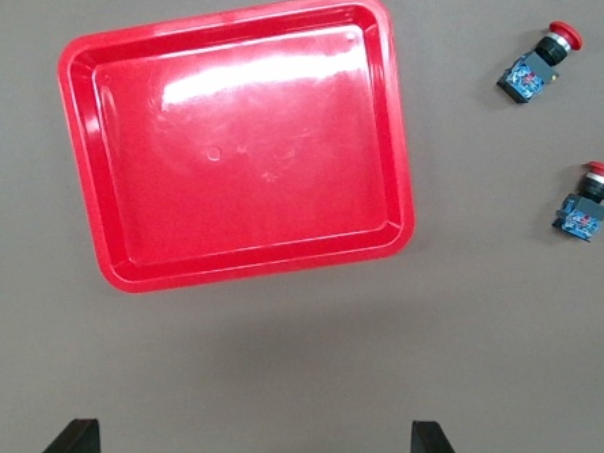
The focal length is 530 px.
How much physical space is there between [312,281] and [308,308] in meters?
0.031

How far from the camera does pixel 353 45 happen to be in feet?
1.772

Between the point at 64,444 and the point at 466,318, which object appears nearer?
the point at 64,444

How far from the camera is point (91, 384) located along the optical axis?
0.597 metres

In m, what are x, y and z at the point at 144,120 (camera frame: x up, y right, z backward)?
(0.112, -0.165, -0.550)

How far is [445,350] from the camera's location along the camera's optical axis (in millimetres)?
592

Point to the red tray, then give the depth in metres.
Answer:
(239,139), 0.554 metres

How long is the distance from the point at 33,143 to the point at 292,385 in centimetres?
39.0

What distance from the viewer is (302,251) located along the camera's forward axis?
1.820 ft

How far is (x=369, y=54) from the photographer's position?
1.764 feet

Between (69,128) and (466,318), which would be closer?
(69,128)

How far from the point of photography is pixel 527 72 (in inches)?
20.54

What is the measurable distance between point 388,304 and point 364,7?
1.011 feet

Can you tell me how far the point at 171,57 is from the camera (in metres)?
0.540

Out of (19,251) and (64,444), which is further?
(19,251)

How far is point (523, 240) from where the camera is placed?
57.4 centimetres

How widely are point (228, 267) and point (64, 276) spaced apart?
19.0 centimetres

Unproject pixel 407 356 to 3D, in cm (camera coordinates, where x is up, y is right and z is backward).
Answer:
(-14.6, 11.9, -59.3)
